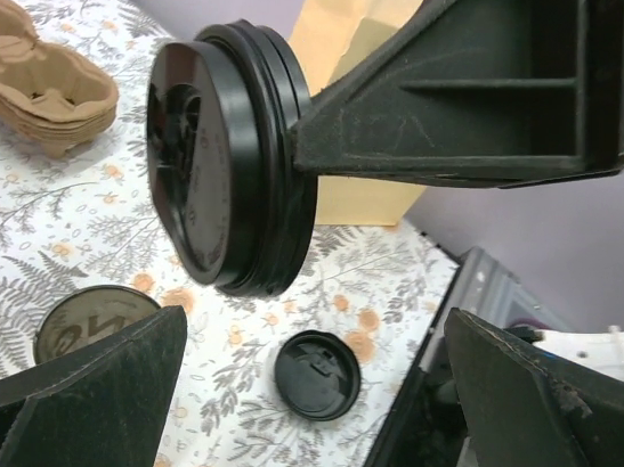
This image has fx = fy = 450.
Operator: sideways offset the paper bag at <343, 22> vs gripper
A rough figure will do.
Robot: 20 millimeters right
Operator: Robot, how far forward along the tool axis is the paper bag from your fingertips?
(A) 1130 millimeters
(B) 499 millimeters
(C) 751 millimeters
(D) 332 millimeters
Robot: D
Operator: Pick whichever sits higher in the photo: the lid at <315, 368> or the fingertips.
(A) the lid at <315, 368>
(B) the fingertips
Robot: B
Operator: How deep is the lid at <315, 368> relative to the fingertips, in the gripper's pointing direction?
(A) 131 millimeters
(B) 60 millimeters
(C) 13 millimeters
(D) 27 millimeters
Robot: A
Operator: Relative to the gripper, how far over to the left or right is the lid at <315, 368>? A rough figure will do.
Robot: 5 millimeters left
